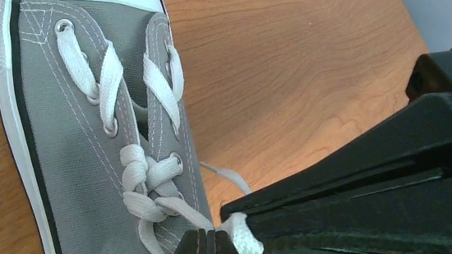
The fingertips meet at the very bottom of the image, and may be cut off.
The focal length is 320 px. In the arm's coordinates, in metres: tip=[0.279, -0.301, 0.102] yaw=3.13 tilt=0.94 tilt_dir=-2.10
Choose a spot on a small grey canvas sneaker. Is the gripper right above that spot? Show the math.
Small grey canvas sneaker: at (86, 67)
Going straight down, the gripper lands at: (139, 251)
Gap right in the picture ≈ -0.033 m
Gap up in the picture ≈ 0.075 m
Picture right, in the arm's axes = (cos(yaw), sin(yaw)) = (cos(3.13), sin(3.13)) = (-1.000, 0.012)
Picture up, in the arm's axes = (-sin(yaw), cos(yaw)) = (-0.012, -1.000)
Move = gap right × picture right + gap up × picture up = -0.033 × (-1.000, 0.012) + 0.075 × (-0.012, -1.000) = (0.032, -0.075) m
New position = tip + move = (0.279, -0.301) + (0.032, -0.075) = (0.311, -0.376) m
Length of the move = √(0.032² + (-0.075)²) = 0.082 m
Lined up (within 0.02 m)? 0.082 ≥ 0.02, so no
